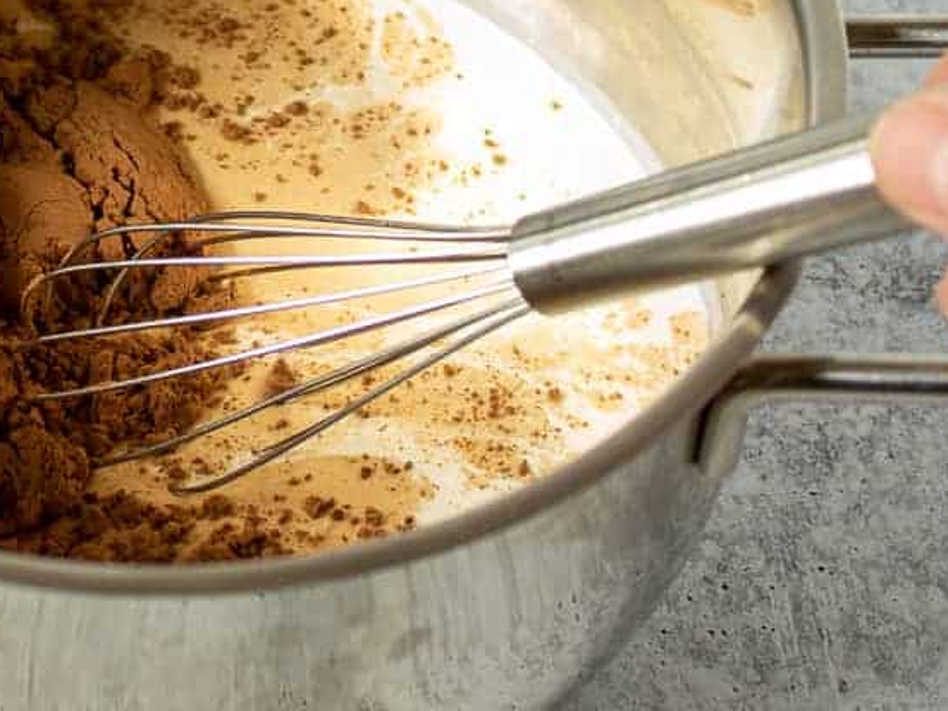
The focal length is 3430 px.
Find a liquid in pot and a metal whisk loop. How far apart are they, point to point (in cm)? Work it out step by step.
Liquid in pot: pixel (43, 131), depth ≈ 62.4 cm
Metal whisk loop: pixel (291, 341), depth ≈ 59.1 cm
Offset in the image plane ≈ 5.6 cm
Depth offset = 62.4 − 59.1 = 3.3 cm
Straight-line distance = √(offset in the image plane² + depth offset²) = √(5.6² + 3.3²) = 6.5 cm
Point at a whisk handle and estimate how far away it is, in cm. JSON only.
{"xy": [735, 205], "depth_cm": 50.0}
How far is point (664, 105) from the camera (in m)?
0.646
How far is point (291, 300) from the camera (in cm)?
61.1
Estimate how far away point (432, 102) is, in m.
0.657
